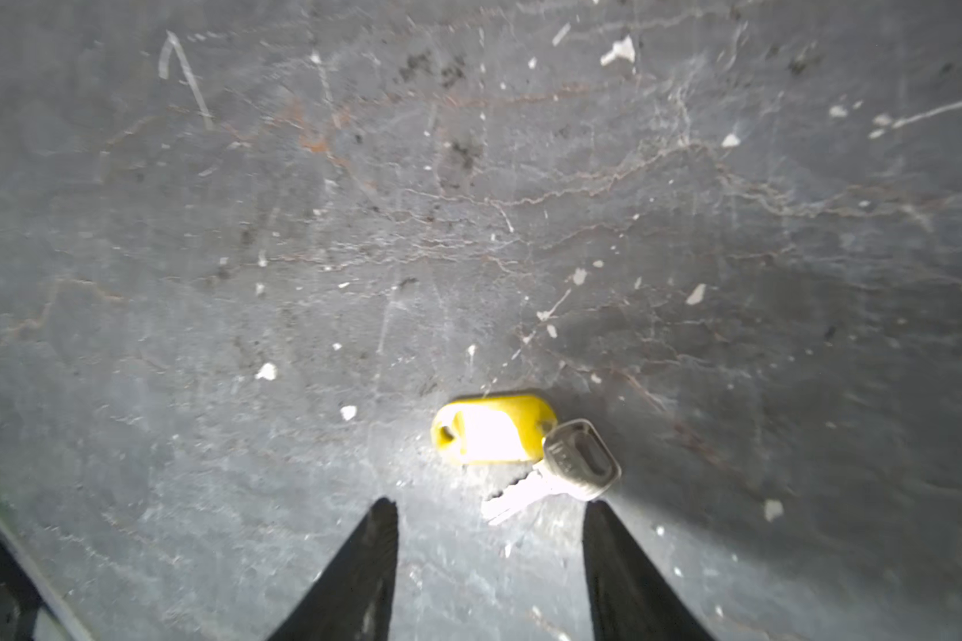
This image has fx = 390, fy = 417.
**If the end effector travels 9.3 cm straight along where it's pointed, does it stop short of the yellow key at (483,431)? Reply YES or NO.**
NO.

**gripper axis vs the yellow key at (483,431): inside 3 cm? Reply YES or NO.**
YES.

